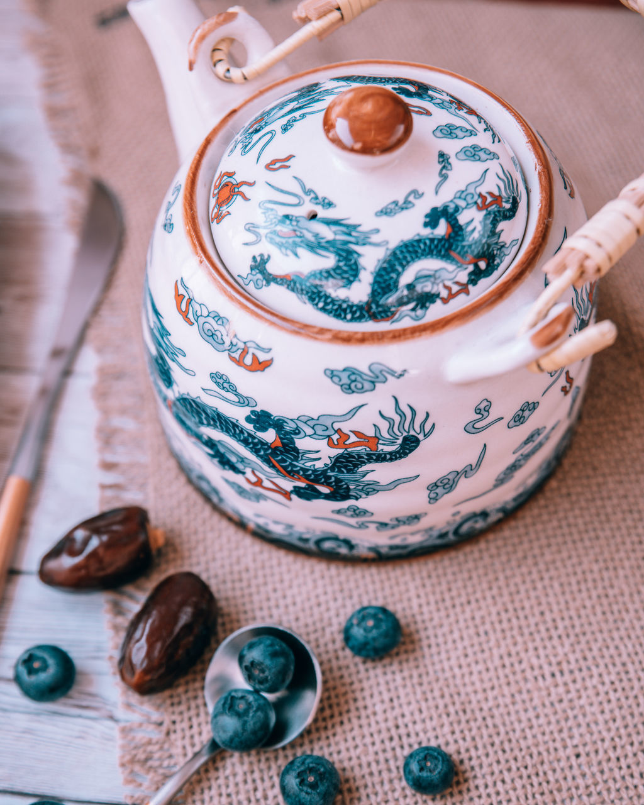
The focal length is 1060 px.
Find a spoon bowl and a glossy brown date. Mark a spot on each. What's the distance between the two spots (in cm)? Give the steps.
Spoon bowl: pixel (282, 701), depth ≈ 29.5 cm
Glossy brown date: pixel (103, 551), depth ≈ 30.0 cm
Gap in the image plane ≈ 6.5 cm
Depth gap = 30.0 − 29.5 = 0.5 cm
Distance = √(gap in the image plane² + depth gap²) = √(6.5² + 0.5²) = 6.5 cm
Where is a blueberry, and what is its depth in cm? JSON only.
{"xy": [241, 719], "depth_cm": 27.9}
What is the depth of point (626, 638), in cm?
30.0
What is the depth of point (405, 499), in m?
0.266
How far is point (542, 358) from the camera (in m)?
0.227
